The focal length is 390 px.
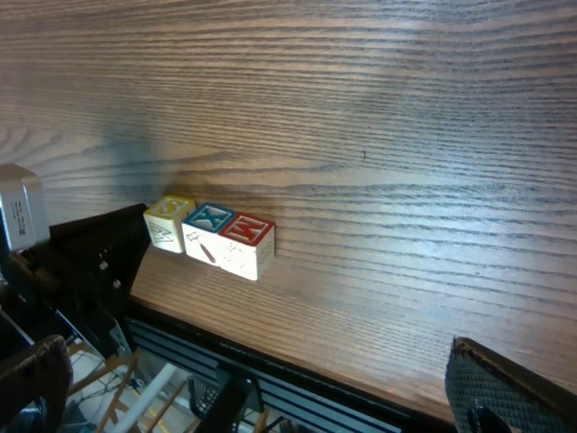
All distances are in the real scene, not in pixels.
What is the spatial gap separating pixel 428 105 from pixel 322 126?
0.055 m

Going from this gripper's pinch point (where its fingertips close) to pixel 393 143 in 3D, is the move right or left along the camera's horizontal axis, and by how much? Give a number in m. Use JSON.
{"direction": "right", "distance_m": 0.061}

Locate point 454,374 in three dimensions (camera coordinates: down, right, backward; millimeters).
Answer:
(37, 39, -95)

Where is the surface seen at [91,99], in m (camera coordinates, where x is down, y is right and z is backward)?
(-0.090, -0.151, -0.286)

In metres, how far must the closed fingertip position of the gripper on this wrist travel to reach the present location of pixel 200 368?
0.342

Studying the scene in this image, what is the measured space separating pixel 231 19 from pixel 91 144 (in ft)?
0.595

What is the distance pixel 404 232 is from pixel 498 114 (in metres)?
0.079

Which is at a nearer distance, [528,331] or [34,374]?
[34,374]

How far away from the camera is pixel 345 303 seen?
28.2cm

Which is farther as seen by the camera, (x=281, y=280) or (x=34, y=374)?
(x=281, y=280)

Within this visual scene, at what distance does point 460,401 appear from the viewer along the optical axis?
0.301ft

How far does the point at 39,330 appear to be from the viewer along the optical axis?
224 millimetres

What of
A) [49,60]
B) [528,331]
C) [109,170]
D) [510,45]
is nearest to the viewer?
[510,45]

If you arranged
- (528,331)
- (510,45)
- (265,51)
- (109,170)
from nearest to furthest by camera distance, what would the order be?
1. (510,45)
2. (265,51)
3. (528,331)
4. (109,170)

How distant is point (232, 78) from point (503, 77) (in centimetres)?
13.5

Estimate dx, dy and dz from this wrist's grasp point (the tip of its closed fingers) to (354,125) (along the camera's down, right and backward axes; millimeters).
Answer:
(-82, 42, -113)

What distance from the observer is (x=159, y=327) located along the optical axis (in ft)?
1.328

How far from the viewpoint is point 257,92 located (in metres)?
0.221

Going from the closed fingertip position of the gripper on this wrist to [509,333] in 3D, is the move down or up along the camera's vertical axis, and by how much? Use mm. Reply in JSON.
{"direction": "down", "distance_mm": 33}

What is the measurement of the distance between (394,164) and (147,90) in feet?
0.554

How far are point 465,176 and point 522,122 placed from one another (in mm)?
34

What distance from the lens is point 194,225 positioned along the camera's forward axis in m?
0.267

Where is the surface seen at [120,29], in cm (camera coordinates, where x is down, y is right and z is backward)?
(-12.0, -10.7, -24.0)

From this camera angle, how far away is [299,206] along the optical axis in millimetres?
253

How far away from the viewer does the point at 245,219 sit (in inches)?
10.61

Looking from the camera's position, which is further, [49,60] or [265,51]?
[49,60]

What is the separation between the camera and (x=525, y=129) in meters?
0.176
